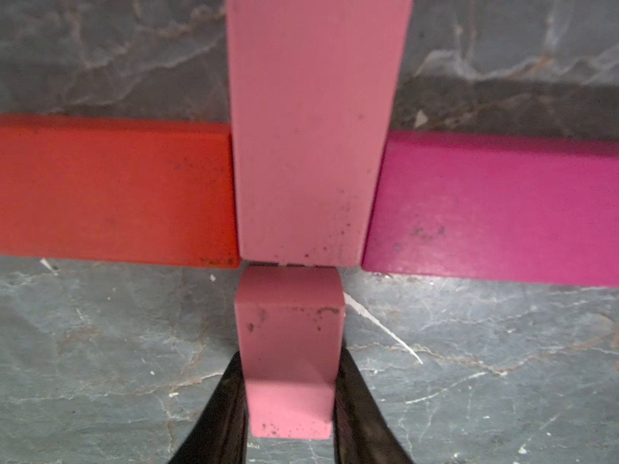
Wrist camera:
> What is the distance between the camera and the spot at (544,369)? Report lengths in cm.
10.2 cm
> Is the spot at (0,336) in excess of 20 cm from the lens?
no
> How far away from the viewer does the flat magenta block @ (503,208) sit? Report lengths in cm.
5.5 cm
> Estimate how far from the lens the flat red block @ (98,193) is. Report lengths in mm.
51 mm
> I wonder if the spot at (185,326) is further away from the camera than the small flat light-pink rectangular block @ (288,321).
yes
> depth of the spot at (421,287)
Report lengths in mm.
83 mm
